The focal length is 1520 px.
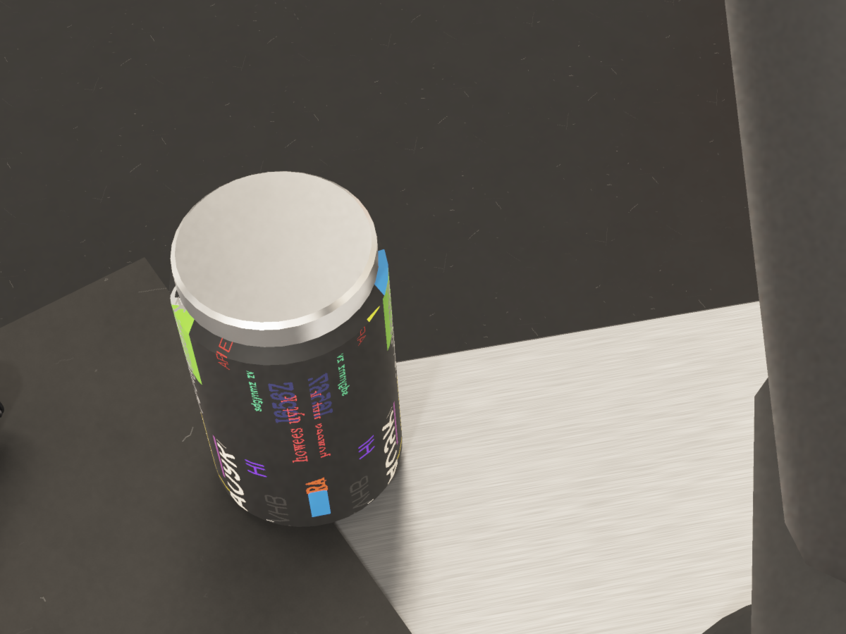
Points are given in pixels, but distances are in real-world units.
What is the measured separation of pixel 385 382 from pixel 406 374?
10.4cm

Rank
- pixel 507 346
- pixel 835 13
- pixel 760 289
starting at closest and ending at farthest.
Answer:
pixel 835 13 < pixel 760 289 < pixel 507 346

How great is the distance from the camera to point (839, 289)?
12.51 inches

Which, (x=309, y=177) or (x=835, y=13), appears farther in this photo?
(x=309, y=177)

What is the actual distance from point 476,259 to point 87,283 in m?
0.512

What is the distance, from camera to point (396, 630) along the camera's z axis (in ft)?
2.163

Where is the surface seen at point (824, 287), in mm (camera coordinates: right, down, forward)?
(85, -6, 322)

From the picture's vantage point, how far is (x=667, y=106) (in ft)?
7.076

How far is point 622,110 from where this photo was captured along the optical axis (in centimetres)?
215.5

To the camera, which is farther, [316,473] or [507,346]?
[507,346]

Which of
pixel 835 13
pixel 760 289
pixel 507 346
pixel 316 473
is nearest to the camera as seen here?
pixel 835 13

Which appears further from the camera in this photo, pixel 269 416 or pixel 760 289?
pixel 269 416

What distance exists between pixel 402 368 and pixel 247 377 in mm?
163

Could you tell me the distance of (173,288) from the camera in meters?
0.608

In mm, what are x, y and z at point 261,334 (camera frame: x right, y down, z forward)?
(-61, 7, 576)

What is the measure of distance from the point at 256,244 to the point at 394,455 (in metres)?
0.142

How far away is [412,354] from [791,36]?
1.639m

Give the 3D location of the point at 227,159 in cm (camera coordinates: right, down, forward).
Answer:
(-27.4, -22.0, 212.2)

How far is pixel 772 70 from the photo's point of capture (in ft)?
0.936

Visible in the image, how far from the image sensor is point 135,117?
85.80 inches

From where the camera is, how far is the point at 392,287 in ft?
6.476

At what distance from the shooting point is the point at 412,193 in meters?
2.072

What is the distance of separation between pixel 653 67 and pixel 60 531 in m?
1.656
